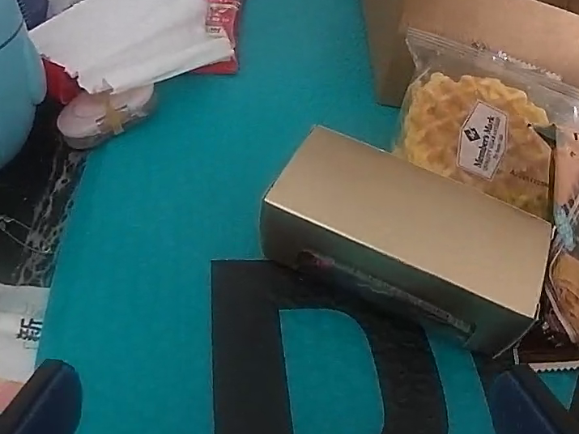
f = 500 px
Edge to edge, the cardboard box at (429,247) spans 2.0 inches.
The z-distance from the camera to the cardboard box at (429,247) is 6.2 inches.
